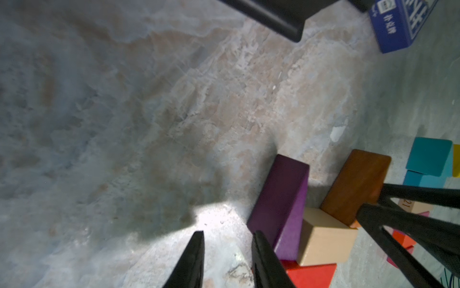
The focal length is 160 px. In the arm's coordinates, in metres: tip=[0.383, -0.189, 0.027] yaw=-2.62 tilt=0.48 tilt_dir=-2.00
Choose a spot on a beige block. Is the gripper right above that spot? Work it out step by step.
Beige block: at (328, 238)
Going straight down, the gripper lands at: (216, 219)
Offset right in the picture ≈ 0.076 m
Offset up in the picture ≈ -0.017 m
Picture right, in the arm's axes = (cos(yaw), sin(yaw)) = (cos(-2.62), sin(-2.62)) = (-0.867, -0.498)
Picture up, in the arm's axes = (-sin(yaw), cos(yaw)) = (0.498, -0.867)
Move = offset right × picture right + offset up × picture up = 0.076 × (-0.867, -0.498) + (-0.017) × (0.498, -0.867) = (-0.074, -0.023) m
Goal = tip + move = (0.383, -0.189) + (-0.074, -0.023) = (0.309, -0.212) m
Distance to move = √((-0.074)² + (-0.023)²) = 0.077 m
Lined up (within 0.02 m)? 0.077 ≥ 0.02, so no
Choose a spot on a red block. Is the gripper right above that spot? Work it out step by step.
Red block: at (307, 276)
Going straight down, the gripper lands at: (216, 219)
Offset right in the picture ≈ 0.060 m
Offset up in the picture ≈ -0.042 m
Picture right, in the arm's axes = (cos(yaw), sin(yaw)) = (cos(-2.62), sin(-2.62)) = (-0.867, -0.498)
Picture up, in the arm's axes = (-sin(yaw), cos(yaw)) = (0.498, -0.867)
Move = offset right × picture right + offset up × picture up = 0.060 × (-0.867, -0.498) + (-0.042) × (0.498, -0.867) = (-0.073, 0.007) m
Goal = tip + move = (0.383, -0.189) + (-0.073, 0.007) = (0.310, -0.182) m
Distance to move = √((-0.073)² + 0.007²) = 0.073 m
Lined up (within 0.02 m)? 0.073 ≥ 0.02, so no
